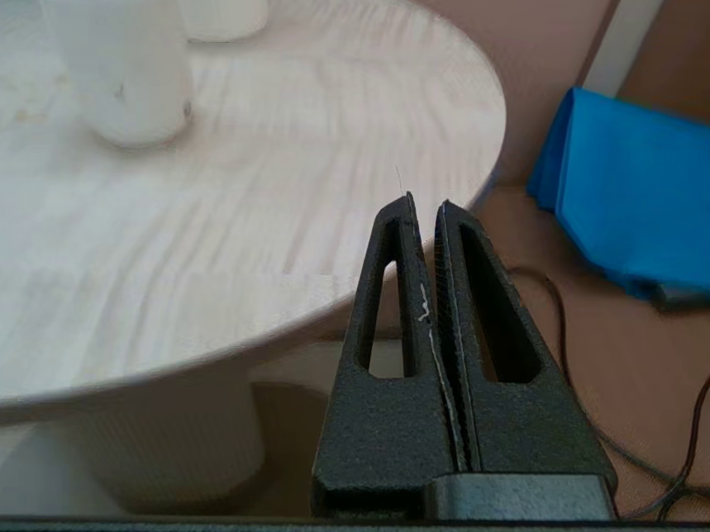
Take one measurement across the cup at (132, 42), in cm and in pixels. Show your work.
Real span: about 6.8 cm
Edges: (63, 57), (183, 32)
Span in pixels = sqrt((183 - 63)^2 + (57 - 32)^2) = 123 px
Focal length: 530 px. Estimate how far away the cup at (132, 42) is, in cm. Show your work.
Depth = focal length * real span / span in pixels = 530 * 6.8 / 123 = 29.3 cm
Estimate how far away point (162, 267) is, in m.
0.265
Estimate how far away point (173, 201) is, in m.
0.303
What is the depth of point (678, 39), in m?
0.697
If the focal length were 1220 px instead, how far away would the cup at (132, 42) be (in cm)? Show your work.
Depth = focal length * real span / span in pixels = 1220 * 6.8 / 123 = 67.4 cm
